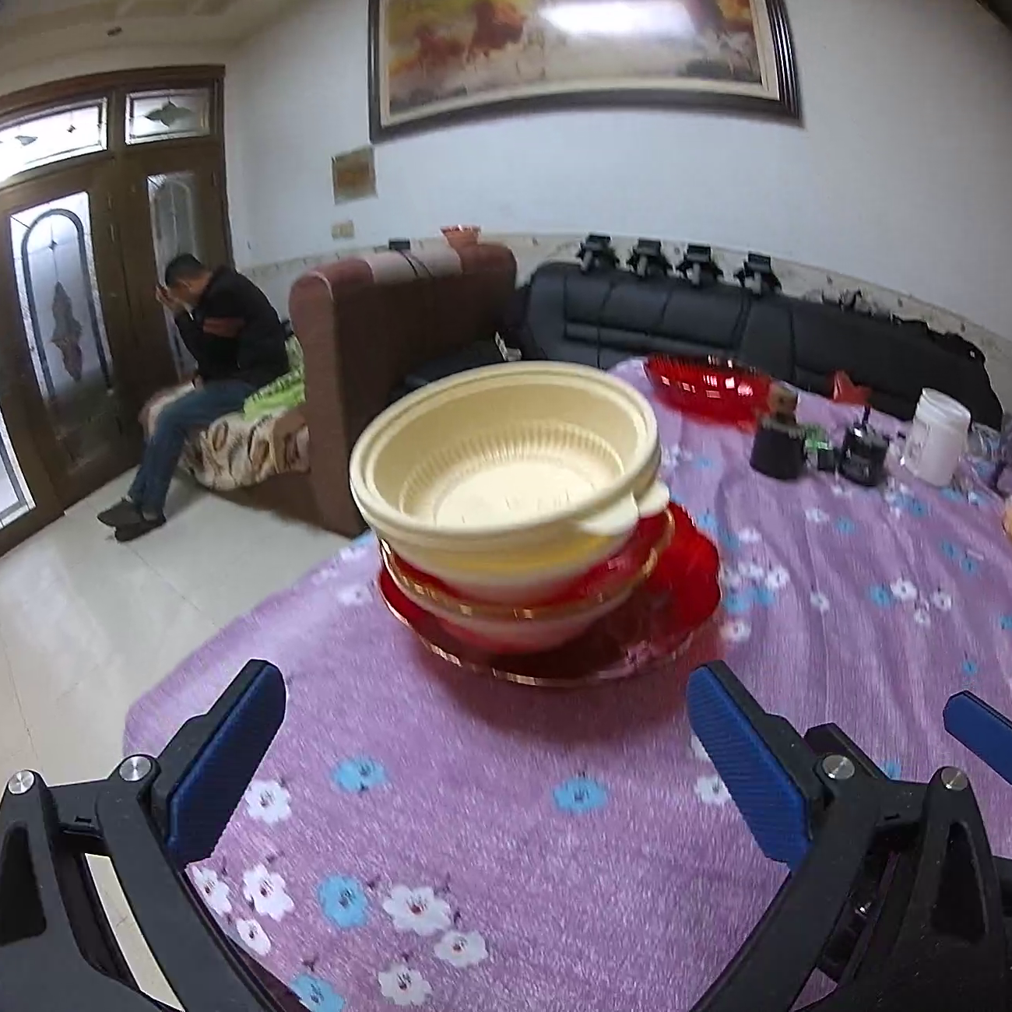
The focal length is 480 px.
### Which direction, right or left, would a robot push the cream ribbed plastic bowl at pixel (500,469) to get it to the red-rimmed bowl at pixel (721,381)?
Right

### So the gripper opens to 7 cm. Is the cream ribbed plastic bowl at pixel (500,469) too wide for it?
Yes

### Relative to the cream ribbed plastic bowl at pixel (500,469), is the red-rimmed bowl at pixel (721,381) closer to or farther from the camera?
Farther

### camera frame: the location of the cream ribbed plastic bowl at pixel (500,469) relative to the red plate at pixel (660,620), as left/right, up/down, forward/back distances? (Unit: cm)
9.6 cm to the left, then 8.9 cm up, then 0.9 cm forward

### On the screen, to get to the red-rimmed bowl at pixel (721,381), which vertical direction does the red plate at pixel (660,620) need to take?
Up

